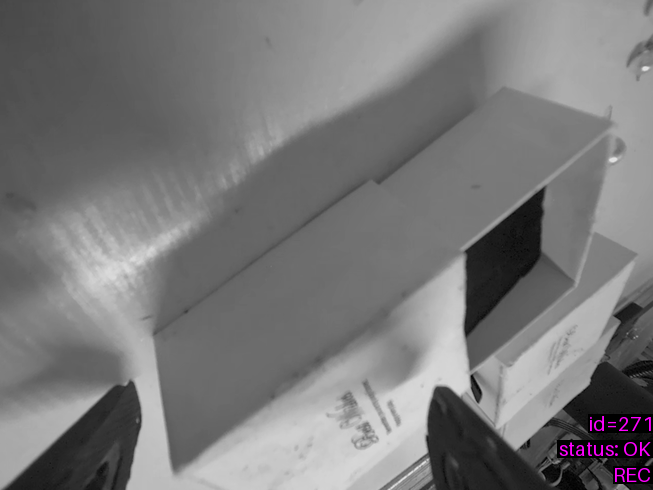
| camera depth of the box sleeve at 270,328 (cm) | 8.5 |
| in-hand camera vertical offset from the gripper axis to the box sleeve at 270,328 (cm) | up: 2.5 |
